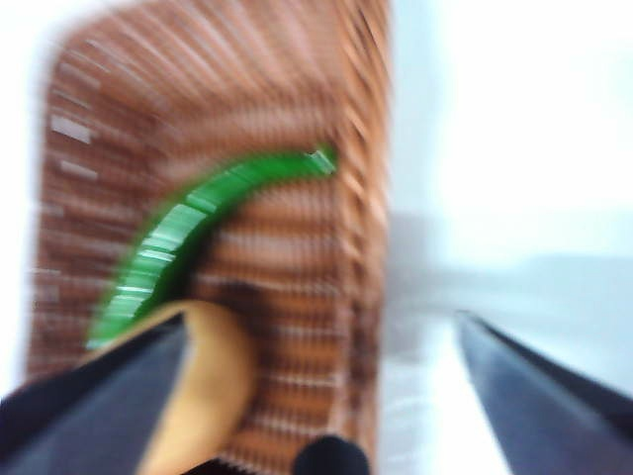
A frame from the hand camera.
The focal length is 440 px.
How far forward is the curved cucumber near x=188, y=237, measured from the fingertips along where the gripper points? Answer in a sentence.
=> The forward offset of the curved cucumber near x=188, y=237 from the gripper's fingertips along the gripper's axis is 106 millimetres.
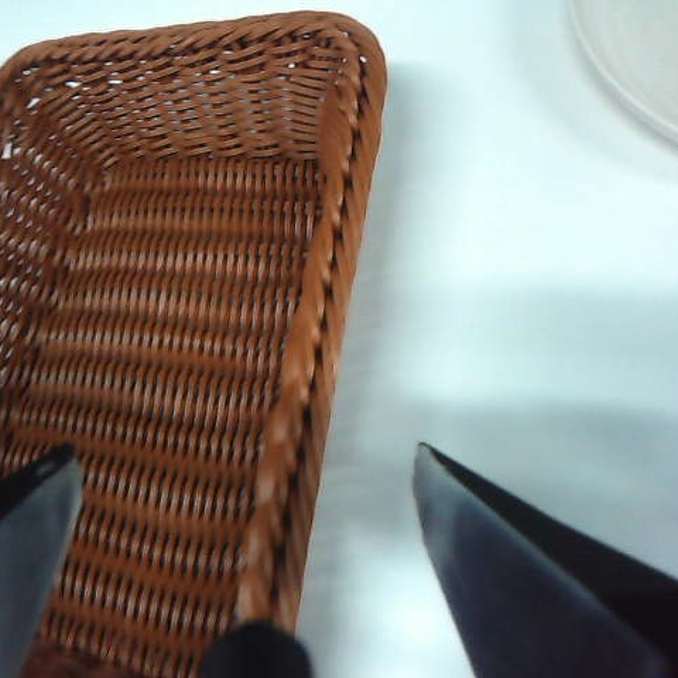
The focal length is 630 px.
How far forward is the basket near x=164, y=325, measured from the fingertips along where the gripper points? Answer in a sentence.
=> The forward offset of the basket near x=164, y=325 from the gripper's fingertips along the gripper's axis is 173 millimetres.
